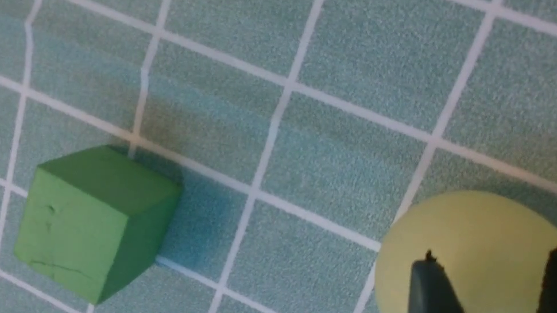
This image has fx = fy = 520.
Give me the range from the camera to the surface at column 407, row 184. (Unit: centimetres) Approx. 16.1 centimetres
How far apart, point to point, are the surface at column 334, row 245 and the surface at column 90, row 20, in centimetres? Approx. 11.4 centimetres
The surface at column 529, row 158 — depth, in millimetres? Approx. 149 millimetres
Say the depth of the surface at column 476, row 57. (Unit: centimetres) Approx. 14.9 centimetres
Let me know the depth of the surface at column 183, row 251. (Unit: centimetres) Approx. 19.1 centimetres
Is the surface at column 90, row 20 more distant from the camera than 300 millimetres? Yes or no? No
